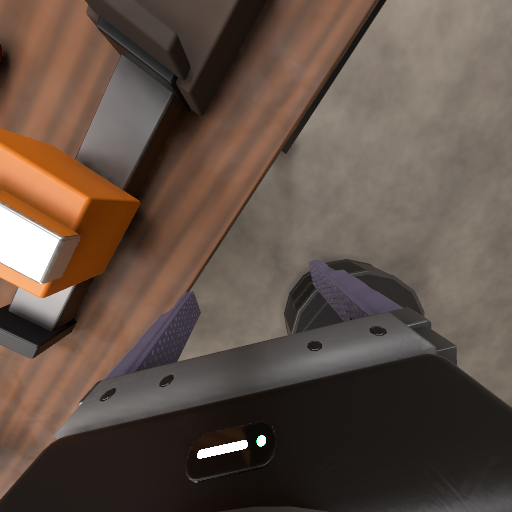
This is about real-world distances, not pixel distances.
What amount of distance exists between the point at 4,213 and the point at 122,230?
60 millimetres

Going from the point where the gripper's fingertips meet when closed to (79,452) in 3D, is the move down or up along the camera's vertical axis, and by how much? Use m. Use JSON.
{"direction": "down", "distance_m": 0.018}

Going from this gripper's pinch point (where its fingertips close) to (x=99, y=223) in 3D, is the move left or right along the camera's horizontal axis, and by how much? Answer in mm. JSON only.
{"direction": "left", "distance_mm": 94}

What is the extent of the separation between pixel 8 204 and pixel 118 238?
0.060 meters

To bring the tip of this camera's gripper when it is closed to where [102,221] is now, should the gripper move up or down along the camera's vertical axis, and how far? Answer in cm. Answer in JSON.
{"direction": "up", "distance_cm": 5.2}

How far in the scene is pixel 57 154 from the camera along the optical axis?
12.7 cm

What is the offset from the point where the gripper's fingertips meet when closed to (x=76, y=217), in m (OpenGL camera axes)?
(-0.093, 0.051, 0.080)

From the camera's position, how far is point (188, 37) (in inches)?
4.56

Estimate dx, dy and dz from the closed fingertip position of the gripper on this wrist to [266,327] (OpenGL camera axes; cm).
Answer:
(6.3, -38.0, -92.7)

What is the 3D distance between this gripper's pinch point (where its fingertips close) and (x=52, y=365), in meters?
0.234

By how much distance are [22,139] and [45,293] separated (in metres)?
0.091

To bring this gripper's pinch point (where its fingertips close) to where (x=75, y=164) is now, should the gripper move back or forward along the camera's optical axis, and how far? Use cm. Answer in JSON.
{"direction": "back", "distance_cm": 5.2}

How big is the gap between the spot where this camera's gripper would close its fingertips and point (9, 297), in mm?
238

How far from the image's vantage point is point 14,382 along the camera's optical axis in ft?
0.693

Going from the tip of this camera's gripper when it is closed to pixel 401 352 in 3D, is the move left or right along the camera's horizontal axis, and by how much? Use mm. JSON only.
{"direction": "right", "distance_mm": 42}

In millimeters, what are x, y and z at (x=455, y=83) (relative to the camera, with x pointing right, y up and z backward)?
(876, 758, -849)

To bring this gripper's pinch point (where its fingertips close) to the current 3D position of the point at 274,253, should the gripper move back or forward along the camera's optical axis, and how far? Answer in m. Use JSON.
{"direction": "forward", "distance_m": 0.825}

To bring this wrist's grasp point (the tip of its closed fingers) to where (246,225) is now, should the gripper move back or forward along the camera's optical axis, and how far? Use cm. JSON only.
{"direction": "forward", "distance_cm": 78.7}

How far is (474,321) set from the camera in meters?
1.139

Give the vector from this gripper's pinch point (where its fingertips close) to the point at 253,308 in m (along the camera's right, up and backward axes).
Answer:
(-0.012, -0.263, -0.896)
